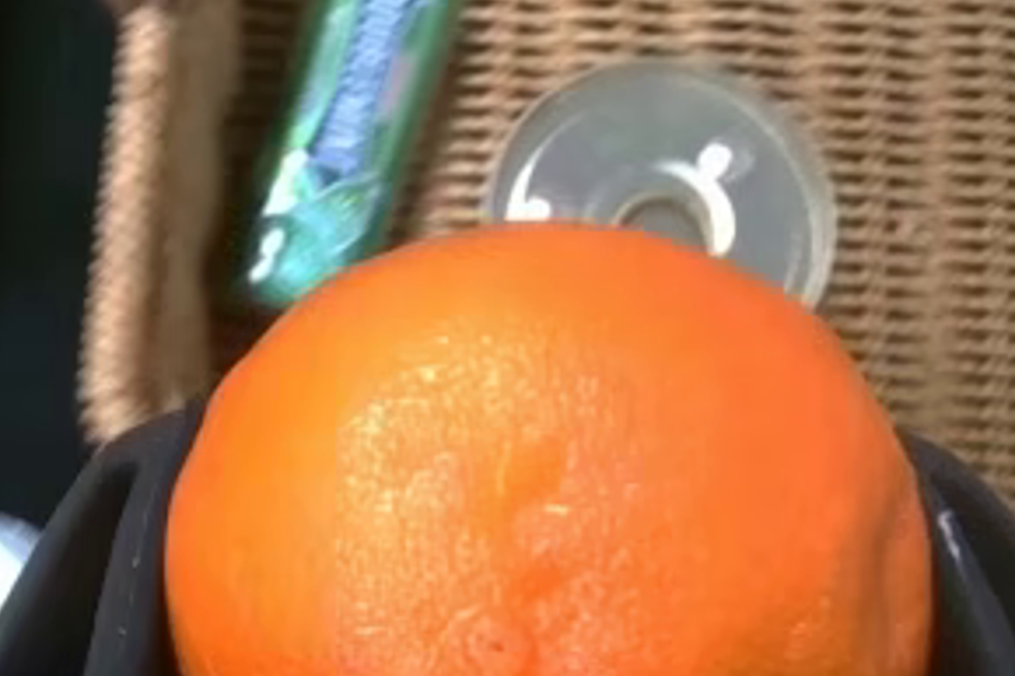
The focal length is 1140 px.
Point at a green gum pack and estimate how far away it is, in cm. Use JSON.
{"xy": [372, 47], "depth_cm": 23.6}
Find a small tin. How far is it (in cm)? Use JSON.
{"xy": [652, 148], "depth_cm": 21.4}
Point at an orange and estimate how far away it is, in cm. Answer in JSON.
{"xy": [554, 548], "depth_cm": 8.2}
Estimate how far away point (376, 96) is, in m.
0.236
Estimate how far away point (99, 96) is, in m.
0.253
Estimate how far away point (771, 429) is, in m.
0.088
